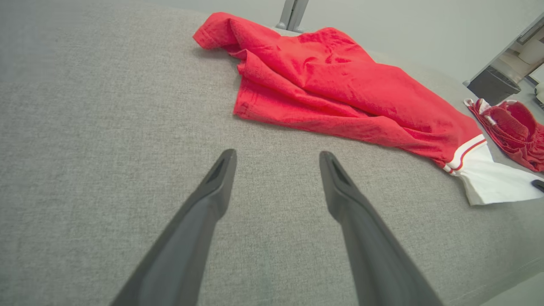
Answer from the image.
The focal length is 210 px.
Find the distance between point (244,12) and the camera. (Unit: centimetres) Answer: 69.5cm
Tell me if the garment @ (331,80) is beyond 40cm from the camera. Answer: no
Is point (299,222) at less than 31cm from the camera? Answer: yes
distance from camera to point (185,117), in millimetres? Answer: 204mm
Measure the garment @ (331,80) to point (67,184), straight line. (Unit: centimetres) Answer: 27.6cm
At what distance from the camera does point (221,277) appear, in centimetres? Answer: 14.7cm
